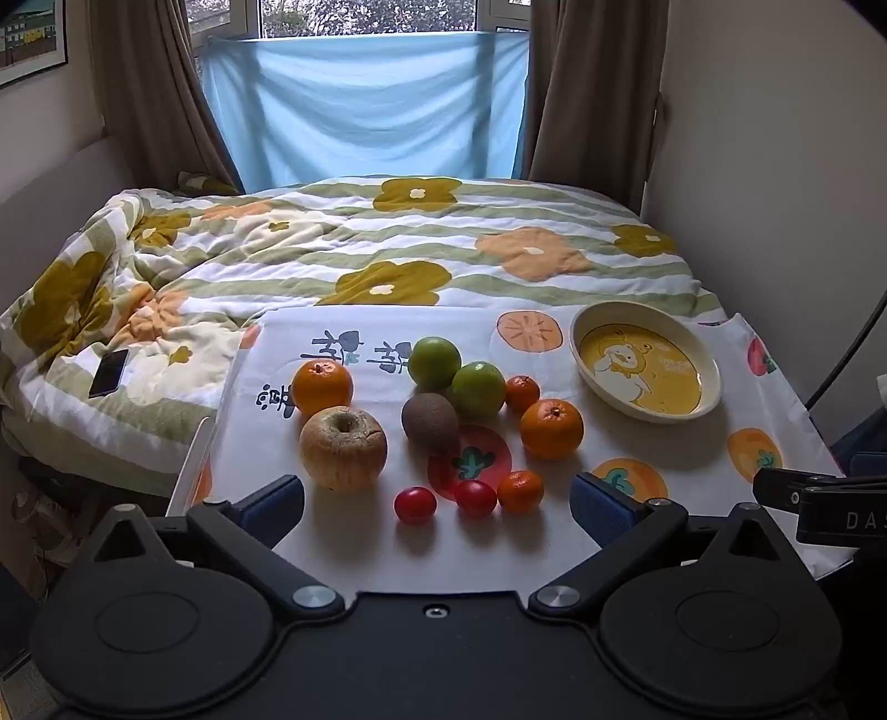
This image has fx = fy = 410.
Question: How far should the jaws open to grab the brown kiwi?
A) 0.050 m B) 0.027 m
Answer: A

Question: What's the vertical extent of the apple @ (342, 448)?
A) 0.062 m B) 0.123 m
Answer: A

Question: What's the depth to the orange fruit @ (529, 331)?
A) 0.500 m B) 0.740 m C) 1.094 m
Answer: A

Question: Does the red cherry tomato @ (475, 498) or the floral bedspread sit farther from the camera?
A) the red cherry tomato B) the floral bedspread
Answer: B

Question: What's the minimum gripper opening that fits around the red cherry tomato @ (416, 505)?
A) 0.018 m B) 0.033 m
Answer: B

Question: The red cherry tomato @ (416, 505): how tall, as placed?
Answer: 0.024 m.

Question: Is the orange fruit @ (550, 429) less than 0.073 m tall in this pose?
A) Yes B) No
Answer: A

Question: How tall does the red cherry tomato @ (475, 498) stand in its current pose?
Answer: 0.022 m.

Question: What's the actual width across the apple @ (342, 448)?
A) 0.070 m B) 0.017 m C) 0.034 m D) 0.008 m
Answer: A

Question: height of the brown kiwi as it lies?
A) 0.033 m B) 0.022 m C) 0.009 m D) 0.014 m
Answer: A

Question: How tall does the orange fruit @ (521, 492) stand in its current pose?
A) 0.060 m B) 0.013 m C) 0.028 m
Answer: C

